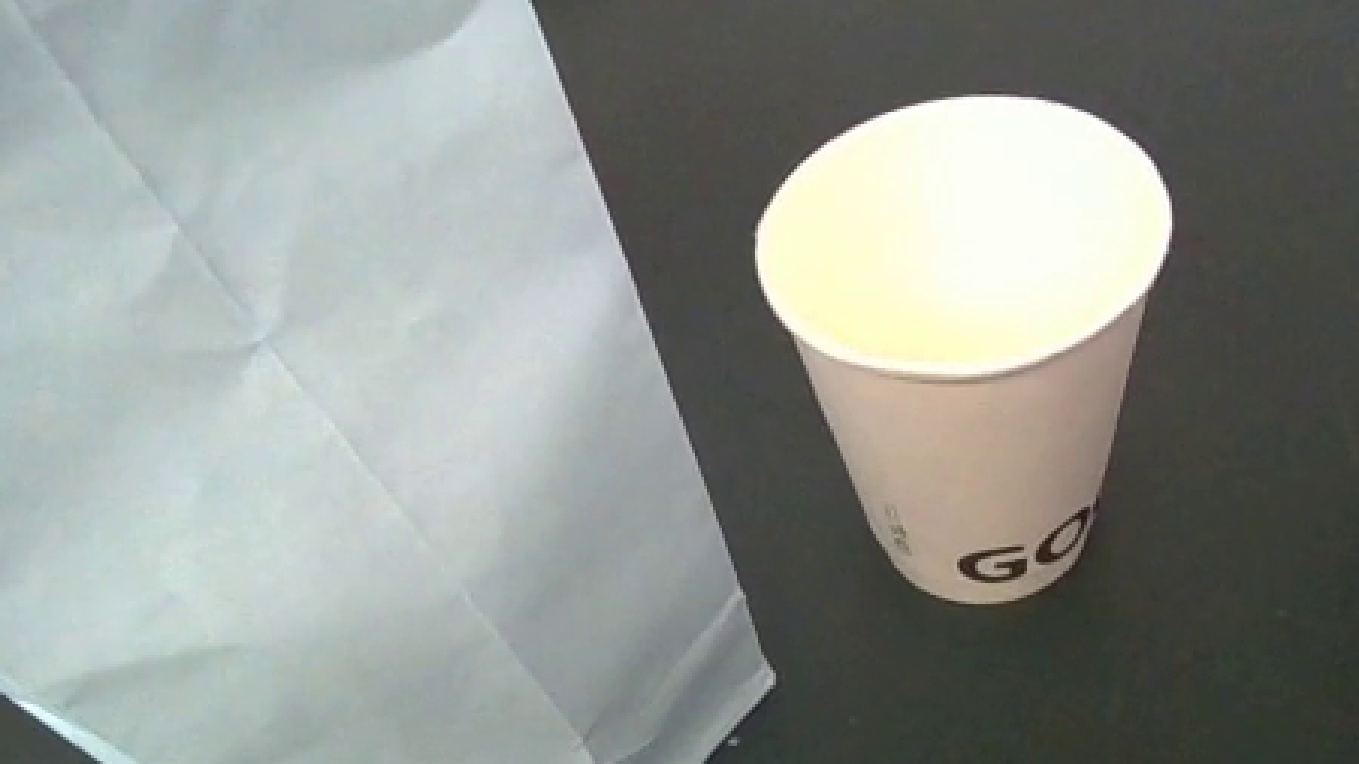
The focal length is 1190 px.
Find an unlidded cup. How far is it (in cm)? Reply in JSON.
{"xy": [961, 258], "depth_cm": 29.5}
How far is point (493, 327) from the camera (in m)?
0.185
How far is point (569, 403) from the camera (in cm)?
20.5
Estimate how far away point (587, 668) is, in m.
0.243
